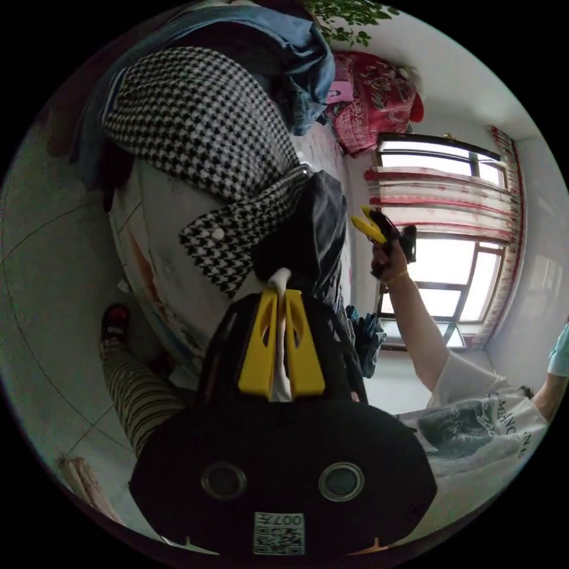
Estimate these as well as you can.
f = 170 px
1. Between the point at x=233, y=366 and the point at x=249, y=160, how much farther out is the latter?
The point at x=249, y=160 is 0.073 m farther back.
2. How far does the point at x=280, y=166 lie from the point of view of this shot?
Around 0.189 m.
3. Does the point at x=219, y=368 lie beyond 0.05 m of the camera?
Yes.
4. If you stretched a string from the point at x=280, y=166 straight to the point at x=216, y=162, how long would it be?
Estimated: 0.107 m.
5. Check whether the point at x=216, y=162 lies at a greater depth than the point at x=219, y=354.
Yes.
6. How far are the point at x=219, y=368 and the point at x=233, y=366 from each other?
Roughly 0.007 m.
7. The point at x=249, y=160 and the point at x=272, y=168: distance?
They're about 0.043 m apart.
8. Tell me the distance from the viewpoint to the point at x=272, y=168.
Maybe 0.174 m.
